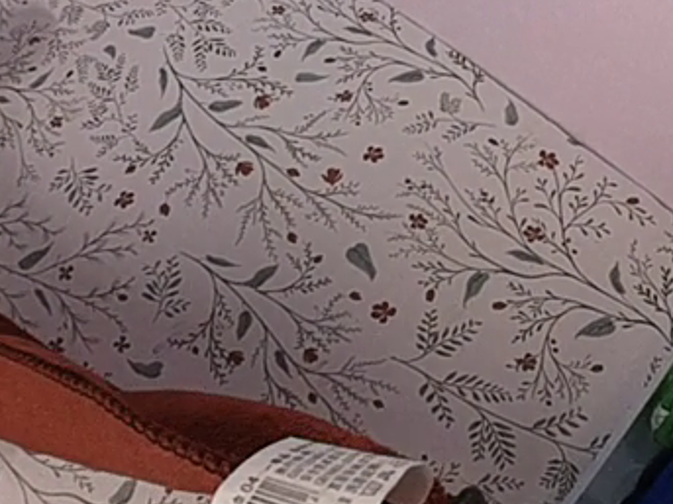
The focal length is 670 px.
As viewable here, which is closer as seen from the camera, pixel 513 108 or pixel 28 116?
pixel 513 108

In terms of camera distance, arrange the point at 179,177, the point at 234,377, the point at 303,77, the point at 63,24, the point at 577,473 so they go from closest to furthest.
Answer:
the point at 577,473 < the point at 234,377 < the point at 179,177 < the point at 303,77 < the point at 63,24

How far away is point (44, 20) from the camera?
0.672 metres

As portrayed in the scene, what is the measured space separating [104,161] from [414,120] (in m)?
0.275

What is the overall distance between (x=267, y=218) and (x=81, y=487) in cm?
24.7

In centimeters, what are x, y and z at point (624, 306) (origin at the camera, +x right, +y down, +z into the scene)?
(21.1, 4.4, 46.1)

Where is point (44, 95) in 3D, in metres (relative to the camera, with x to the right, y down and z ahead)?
(-0.294, -0.146, 0.611)

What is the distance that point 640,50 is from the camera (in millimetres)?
426

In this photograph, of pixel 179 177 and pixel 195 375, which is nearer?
pixel 195 375

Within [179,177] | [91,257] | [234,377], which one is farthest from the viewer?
[179,177]

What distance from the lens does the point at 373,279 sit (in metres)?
0.491

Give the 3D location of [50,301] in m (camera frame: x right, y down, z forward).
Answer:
(-0.226, 0.042, 0.498)

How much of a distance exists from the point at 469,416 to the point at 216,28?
0.445 metres

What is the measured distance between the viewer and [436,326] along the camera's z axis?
0.469 metres

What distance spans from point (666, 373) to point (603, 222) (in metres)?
0.178

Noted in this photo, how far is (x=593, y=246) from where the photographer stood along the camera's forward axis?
48.9 cm

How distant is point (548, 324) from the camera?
18.17 inches

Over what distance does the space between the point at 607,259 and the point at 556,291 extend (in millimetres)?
51

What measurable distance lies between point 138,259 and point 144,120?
0.144m

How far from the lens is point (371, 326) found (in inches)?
18.56

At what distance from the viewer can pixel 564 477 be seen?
407 millimetres

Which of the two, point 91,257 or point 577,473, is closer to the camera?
point 577,473

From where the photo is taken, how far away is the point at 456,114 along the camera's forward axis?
0.564 meters
